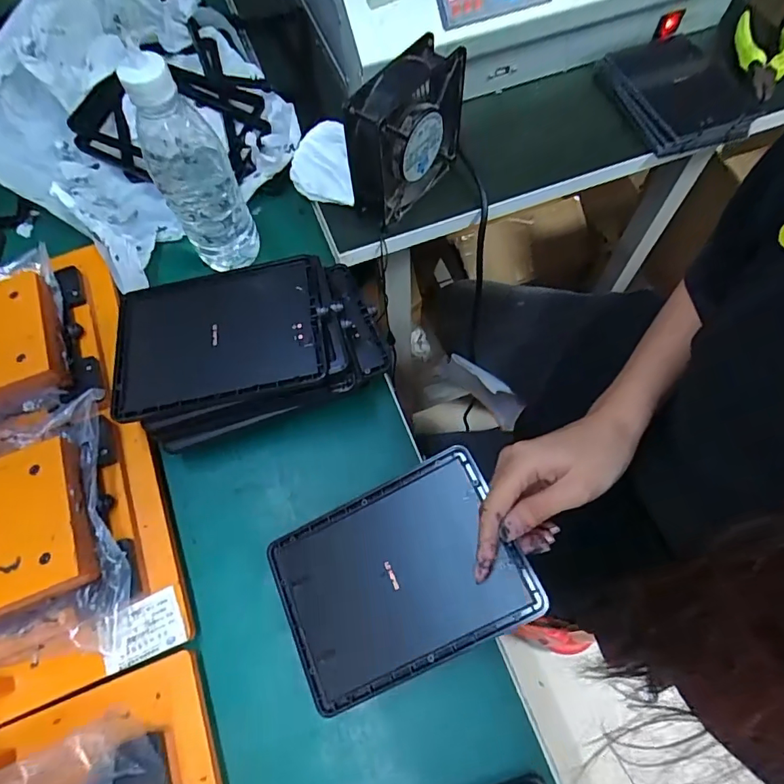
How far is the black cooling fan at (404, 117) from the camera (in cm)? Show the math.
Edge pixels: (348, 166), (467, 55)
Actual size ≈ 14.6 cm
Apparent size = √((467 - 348)² + (166 - 55)²) = 163 px
Focal length ≈ 480 px
Depth = focal length · actual size / apparent size = 480 · 14.6 / 163 = 43.0 cm
